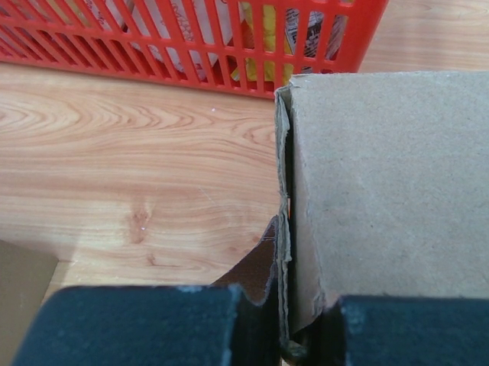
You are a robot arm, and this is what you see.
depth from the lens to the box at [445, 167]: 89 millimeters
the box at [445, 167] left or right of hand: Right
